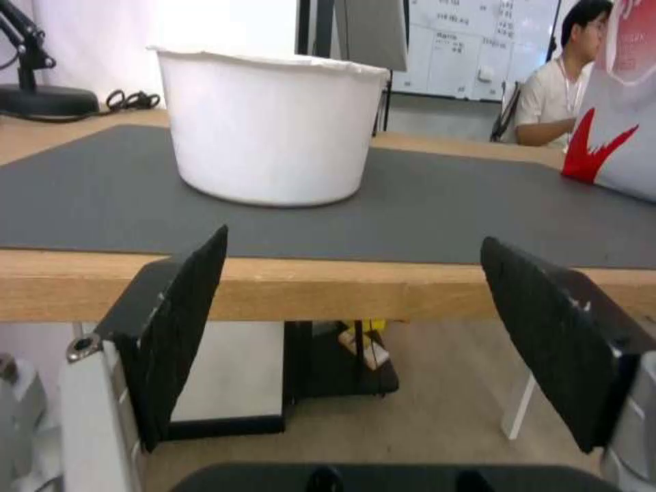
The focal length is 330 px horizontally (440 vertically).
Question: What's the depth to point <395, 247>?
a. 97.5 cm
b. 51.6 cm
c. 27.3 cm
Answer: c. 27.3 cm

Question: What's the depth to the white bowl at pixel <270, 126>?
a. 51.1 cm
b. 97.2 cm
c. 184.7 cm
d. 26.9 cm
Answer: d. 26.9 cm

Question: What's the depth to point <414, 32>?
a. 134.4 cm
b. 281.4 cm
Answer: b. 281.4 cm

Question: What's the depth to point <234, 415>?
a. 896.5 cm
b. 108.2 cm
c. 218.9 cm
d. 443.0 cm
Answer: b. 108.2 cm

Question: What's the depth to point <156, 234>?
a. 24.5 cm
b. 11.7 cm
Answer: a. 24.5 cm

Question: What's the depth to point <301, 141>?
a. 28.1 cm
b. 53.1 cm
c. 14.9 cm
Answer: a. 28.1 cm

